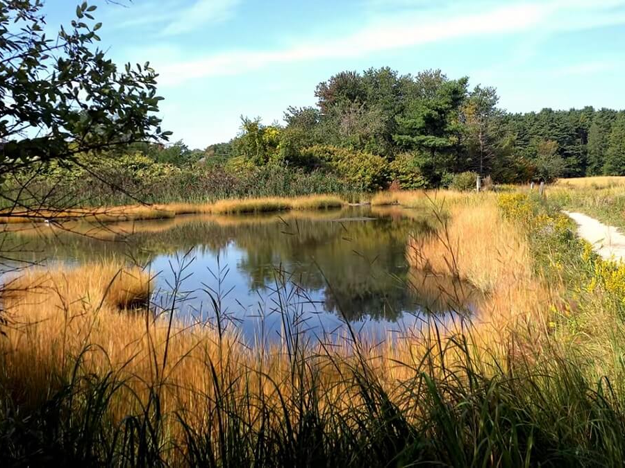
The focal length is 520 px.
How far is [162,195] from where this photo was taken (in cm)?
2275

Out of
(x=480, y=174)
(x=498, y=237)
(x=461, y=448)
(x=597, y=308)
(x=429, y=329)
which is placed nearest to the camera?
(x=461, y=448)

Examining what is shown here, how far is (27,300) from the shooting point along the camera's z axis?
5.53m

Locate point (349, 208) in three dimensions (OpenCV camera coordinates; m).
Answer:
(1.77, -1.22, 24.81)

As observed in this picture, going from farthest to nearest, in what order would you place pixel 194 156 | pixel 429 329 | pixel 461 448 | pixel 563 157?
pixel 563 157
pixel 194 156
pixel 429 329
pixel 461 448

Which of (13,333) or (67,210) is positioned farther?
(13,333)

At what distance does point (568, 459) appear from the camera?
5.42 ft

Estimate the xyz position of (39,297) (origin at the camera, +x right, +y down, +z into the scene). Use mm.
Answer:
(-3025, 699, 5834)

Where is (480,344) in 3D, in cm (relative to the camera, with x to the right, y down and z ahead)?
(133, 88, 413)

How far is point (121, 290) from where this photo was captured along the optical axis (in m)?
6.62

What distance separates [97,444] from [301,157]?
2761cm

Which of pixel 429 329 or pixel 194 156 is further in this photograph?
pixel 194 156

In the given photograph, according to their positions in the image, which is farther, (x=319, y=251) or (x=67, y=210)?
(x=319, y=251)

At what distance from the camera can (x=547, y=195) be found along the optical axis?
21.6 meters

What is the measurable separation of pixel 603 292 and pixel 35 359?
4.12m

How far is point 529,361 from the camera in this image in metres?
2.73

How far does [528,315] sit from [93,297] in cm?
438

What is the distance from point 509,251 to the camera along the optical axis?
24.3 feet

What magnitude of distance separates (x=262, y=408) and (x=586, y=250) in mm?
4205

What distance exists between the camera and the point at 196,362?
3.73 metres

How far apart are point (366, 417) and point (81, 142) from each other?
1508 mm

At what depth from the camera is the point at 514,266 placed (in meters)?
6.72

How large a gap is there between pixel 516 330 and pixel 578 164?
2481 inches
